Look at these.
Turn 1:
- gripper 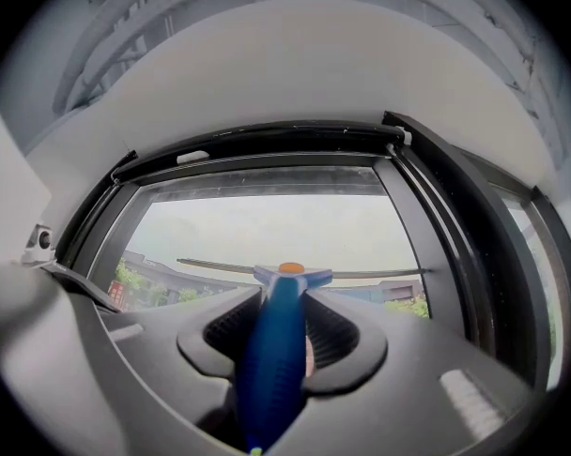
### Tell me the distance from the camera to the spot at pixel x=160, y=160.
244 mm.

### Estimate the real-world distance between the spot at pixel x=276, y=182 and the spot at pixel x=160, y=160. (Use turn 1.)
281 mm.

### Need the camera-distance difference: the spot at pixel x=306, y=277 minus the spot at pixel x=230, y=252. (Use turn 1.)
-100 mm.

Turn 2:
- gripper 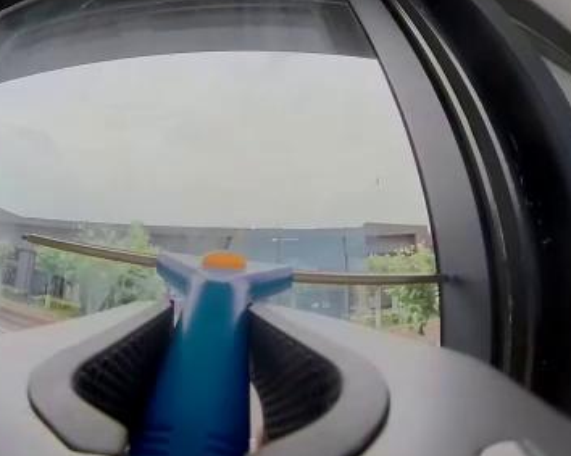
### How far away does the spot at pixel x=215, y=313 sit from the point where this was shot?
95 mm.

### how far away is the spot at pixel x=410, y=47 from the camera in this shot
205 mm.

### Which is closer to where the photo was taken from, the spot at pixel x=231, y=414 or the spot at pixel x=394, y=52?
The spot at pixel x=231, y=414.

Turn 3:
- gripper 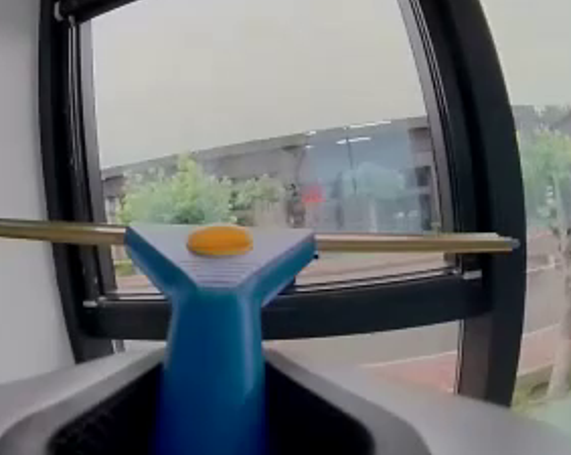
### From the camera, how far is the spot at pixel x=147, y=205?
669 mm.

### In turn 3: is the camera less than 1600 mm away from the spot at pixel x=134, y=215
Yes.

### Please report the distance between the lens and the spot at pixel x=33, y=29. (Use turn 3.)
482 mm.

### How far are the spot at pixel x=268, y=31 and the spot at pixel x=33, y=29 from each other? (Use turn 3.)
572 mm.

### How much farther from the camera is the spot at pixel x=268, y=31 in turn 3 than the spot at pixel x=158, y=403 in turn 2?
551 mm.

